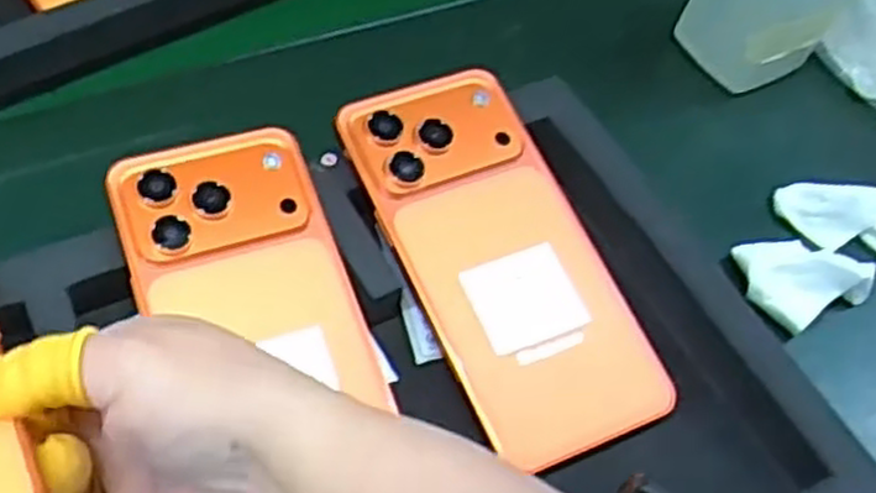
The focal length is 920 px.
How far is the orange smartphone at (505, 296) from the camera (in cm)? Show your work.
Opposite edges: (414, 85), (599, 446)
Physical size across the line of sight ≈ 15.9 cm
Size in the image = sqrt((599 - 414)^2 + (446 - 85)^2) = 406 px
Distance from the camera = focal length * physical size / size in the image = 920 * 15.9 / 406 = 36.0 cm
